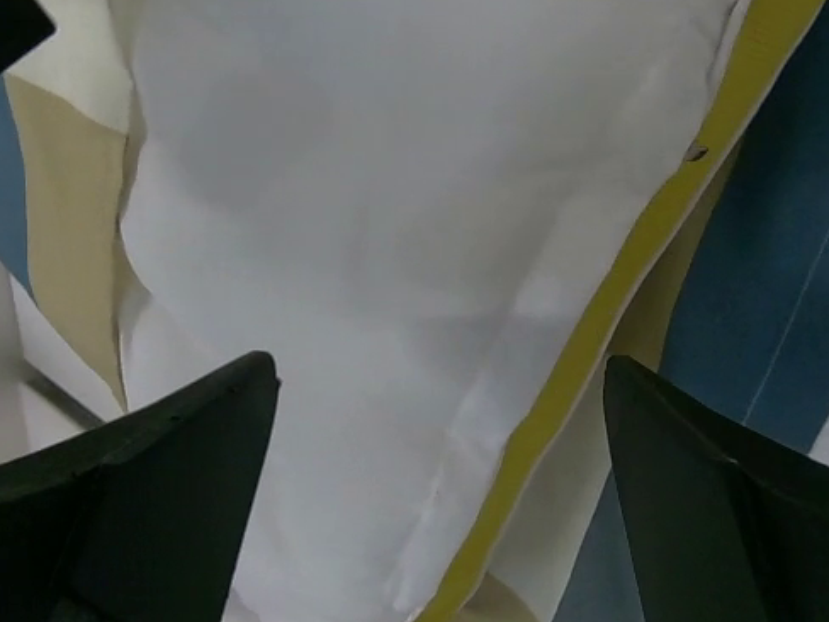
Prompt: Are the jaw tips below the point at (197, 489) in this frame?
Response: No.

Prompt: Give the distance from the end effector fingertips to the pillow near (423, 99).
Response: About 0.074m.

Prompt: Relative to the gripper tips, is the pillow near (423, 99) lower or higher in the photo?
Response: Higher.

